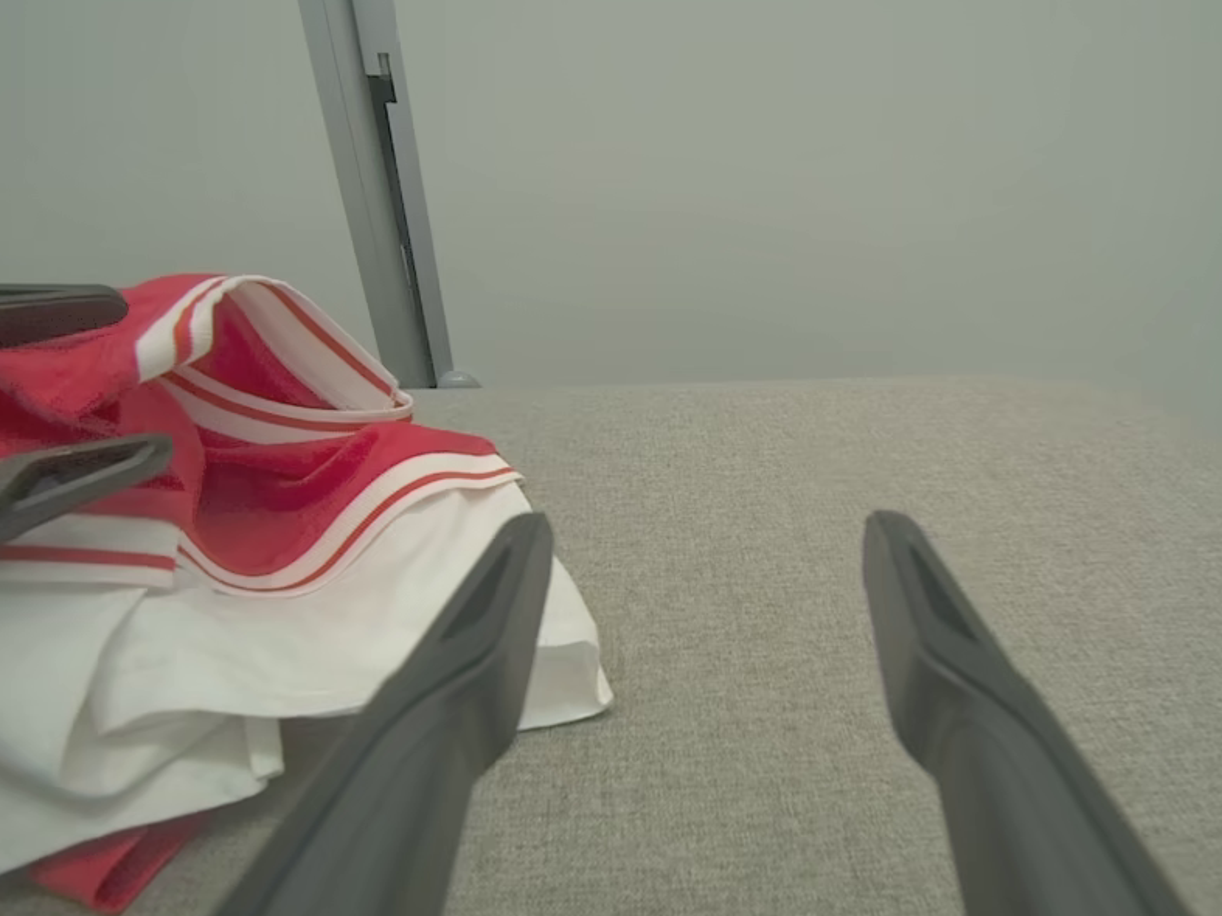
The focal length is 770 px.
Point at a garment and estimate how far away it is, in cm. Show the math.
Pixel: (76, 676)
Opposite edges: (8, 351), (158, 820)
Apparent size = √((158 - 8)² + (820 - 351)²) = 492 px
True size ≈ 10.5 cm
Distance = focal length · true size / apparent size = 770 · 10.5 / 492 = 16.4 cm
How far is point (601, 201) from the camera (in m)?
0.636
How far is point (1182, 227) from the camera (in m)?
0.651
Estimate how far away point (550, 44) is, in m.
0.577
